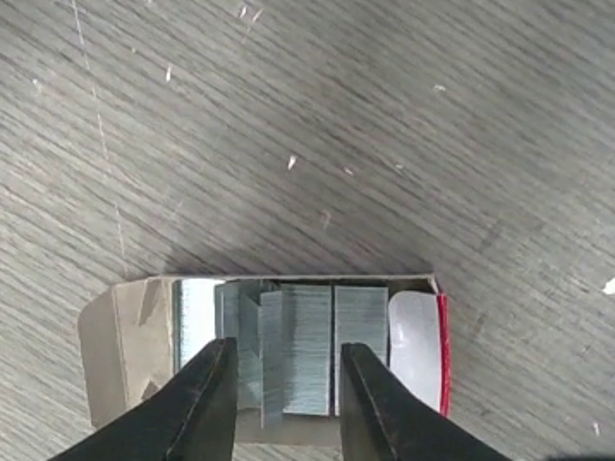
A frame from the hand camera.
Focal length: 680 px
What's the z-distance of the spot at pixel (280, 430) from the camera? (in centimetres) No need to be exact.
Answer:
17
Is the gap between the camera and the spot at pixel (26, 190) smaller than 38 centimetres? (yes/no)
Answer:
yes
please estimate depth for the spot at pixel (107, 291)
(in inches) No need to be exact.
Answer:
7
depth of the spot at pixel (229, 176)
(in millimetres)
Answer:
161
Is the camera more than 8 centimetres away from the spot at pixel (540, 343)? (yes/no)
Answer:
yes
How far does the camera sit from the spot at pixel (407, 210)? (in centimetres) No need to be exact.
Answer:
16
